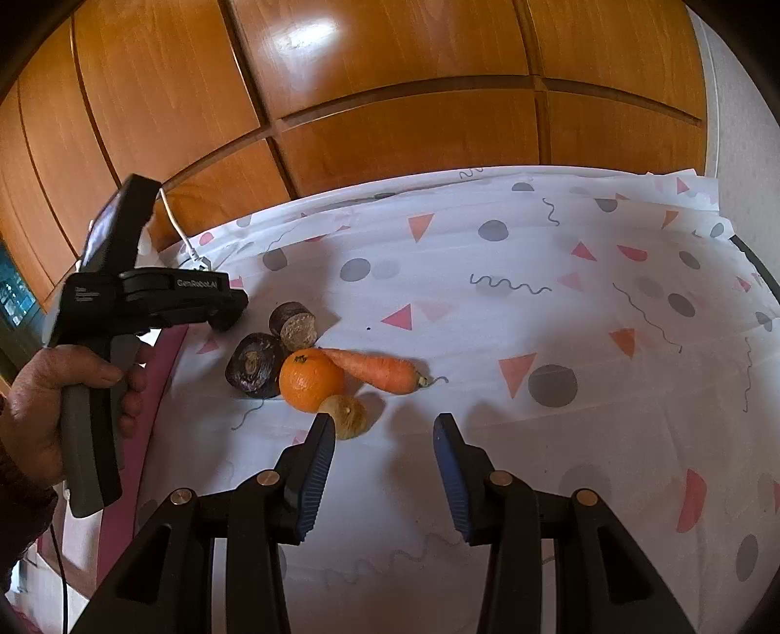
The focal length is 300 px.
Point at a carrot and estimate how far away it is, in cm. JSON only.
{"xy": [376, 373], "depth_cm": 17.0}
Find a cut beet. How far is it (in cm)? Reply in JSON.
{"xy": [294, 320], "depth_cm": 21.0}
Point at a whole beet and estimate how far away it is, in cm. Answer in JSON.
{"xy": [255, 365], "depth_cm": 19.0}
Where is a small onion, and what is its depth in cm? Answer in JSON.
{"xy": [347, 415], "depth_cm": 15.4}
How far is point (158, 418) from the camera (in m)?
0.197
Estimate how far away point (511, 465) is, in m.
0.130
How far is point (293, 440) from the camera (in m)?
0.169
